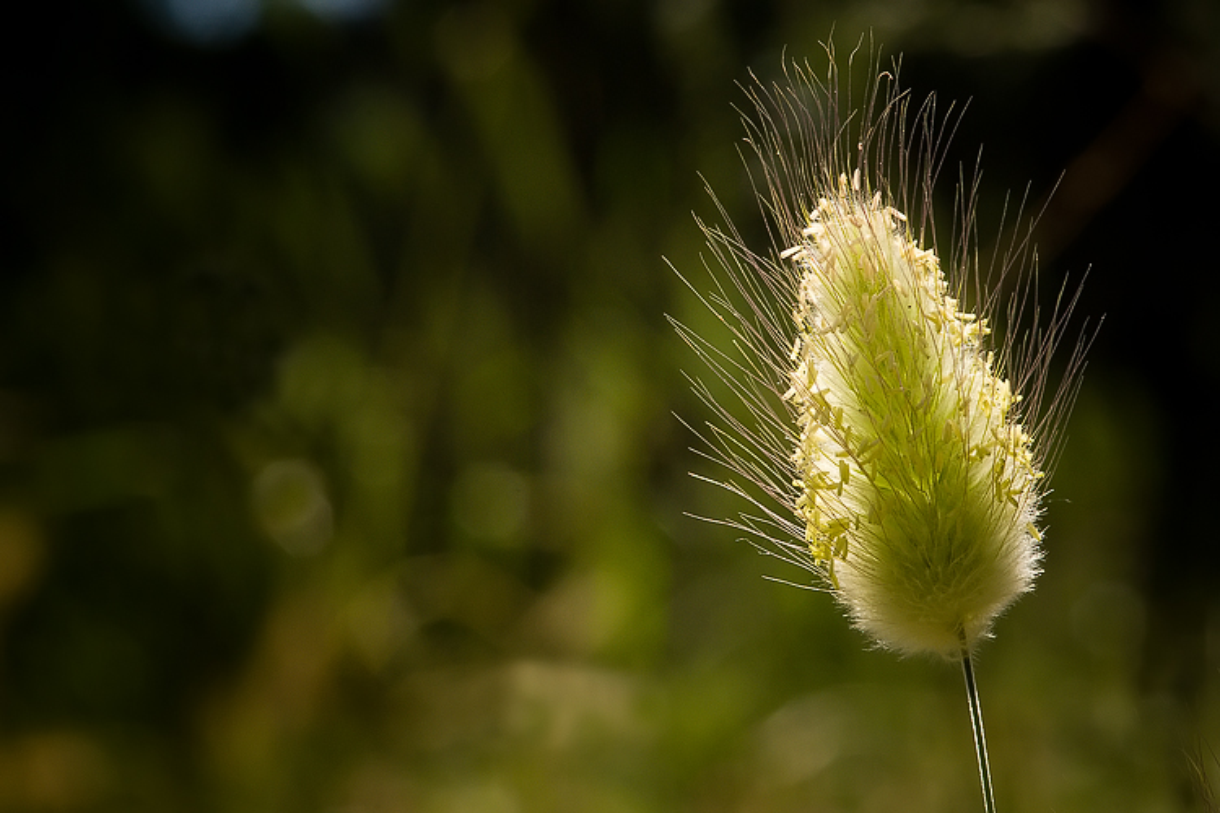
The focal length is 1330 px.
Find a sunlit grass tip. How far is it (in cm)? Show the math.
Location: (880, 369)
Edge pixels: (832, 47), (944, 652)
Apparent size = sqrt((944 - 832)^2 + (652 - 47)^2) = 615 px
Actual size ≈ 3.8 cm
Distance = focal length * actual size / apparent size = 1330 * 3.8 / 615 = 8.2 cm
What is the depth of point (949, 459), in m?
0.080
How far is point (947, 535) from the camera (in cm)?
8.0
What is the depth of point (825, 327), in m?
0.080
